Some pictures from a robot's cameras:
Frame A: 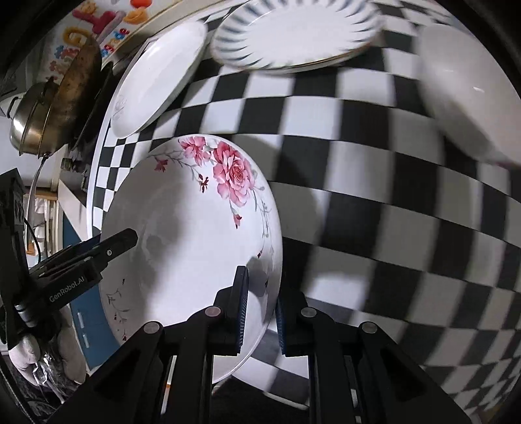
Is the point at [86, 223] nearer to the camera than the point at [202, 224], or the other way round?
point at [202, 224]
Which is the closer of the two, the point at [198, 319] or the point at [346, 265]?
point at [198, 319]
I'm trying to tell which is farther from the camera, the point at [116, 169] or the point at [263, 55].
point at [116, 169]
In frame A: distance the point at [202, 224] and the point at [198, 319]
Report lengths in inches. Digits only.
3.3
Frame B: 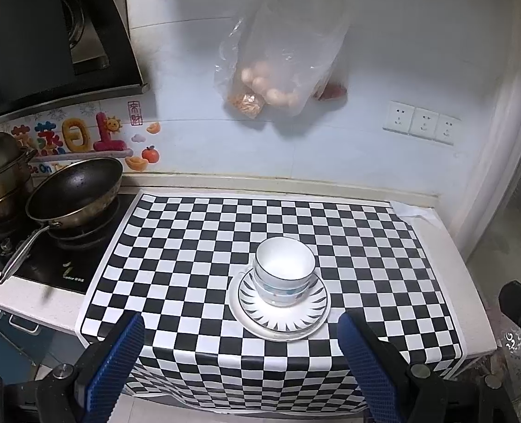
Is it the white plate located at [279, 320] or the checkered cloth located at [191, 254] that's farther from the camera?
checkered cloth
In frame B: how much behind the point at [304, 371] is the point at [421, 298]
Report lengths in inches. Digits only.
4.4
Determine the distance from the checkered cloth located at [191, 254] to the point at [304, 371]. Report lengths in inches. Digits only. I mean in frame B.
14.8
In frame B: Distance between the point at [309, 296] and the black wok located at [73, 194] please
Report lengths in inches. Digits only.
28.5
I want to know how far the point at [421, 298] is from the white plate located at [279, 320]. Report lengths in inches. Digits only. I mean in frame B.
14.2
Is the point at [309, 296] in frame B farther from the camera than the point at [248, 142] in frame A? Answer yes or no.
Yes.
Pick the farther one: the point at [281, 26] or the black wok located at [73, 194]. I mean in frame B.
black wok located at [73, 194]
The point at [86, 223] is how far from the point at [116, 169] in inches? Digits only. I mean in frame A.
5.8
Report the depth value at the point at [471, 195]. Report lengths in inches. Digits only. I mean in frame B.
27.3
